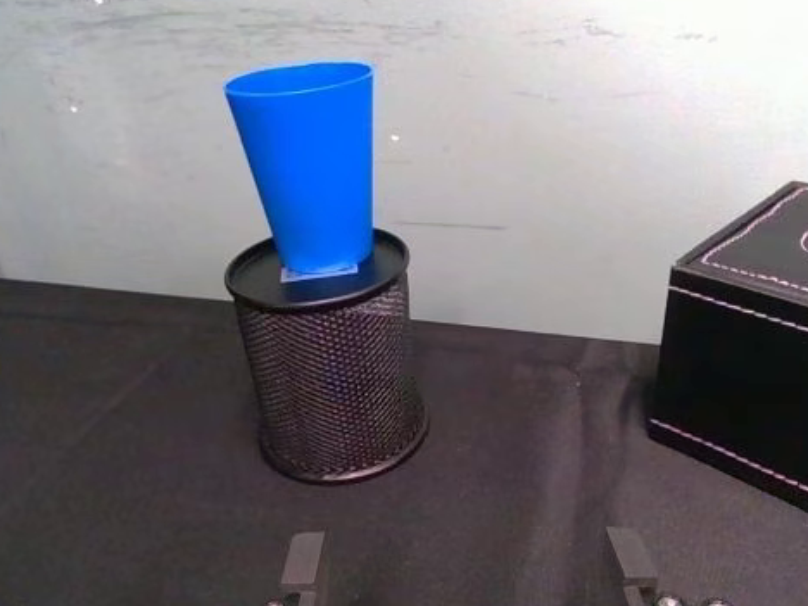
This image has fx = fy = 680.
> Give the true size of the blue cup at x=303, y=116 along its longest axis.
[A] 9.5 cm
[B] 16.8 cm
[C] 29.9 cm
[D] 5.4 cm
[A]
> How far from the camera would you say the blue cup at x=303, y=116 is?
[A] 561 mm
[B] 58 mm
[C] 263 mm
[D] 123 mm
[C]
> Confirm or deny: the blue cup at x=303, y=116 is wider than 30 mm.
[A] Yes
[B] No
[A]
